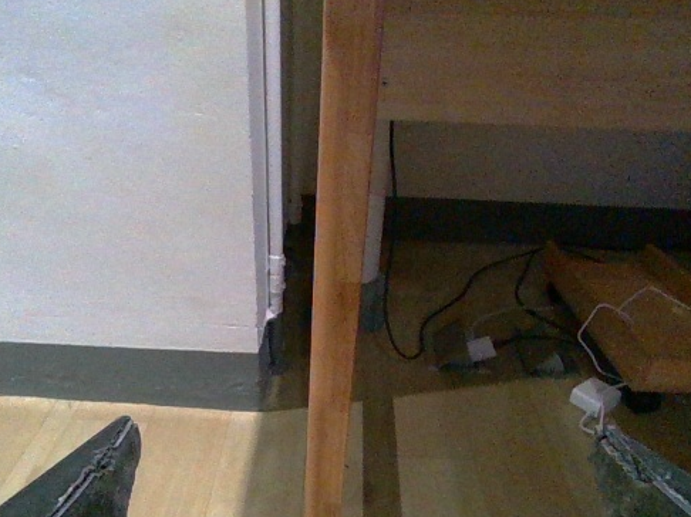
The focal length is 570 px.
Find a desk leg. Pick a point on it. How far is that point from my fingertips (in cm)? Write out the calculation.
Where the fingertips would meet: at (363, 443), depth ≈ 10.2 cm
Desk leg: at (336, 259), depth ≈ 42.4 cm
Forward = object depth - fingertip depth = 42.4 - 10.2 = 32.2 cm
Right of the fingertips ≈ 0.8 cm
Down from the fingertips ≈ -6.9 cm
Total distance = √(forward² + right² + down²) = √(32.2² + 0.8² + (-6.9)²) = 32.9 cm
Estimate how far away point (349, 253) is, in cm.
42.2
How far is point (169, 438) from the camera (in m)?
0.84
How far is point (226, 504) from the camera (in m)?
0.74
